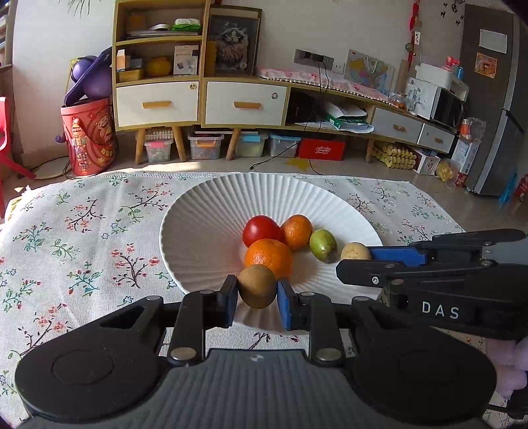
camera proximity the pale yellowish kiwi seen at (x=355, y=251) vs the white ribbed plate seen at (x=205, y=227): the pale yellowish kiwi
shallower of the red bucket seen at (x=88, y=135) and the flowered tablecloth seen at (x=86, y=231): the flowered tablecloth
grip width for the green fruit seen at (x=322, y=245): 0.026 metres
front-most of the green fruit seen at (x=322, y=245), the cabinet seen at (x=201, y=102): the green fruit
far object the red tomato seen at (x=261, y=230) vs the brown kiwi seen at (x=257, y=286): the red tomato
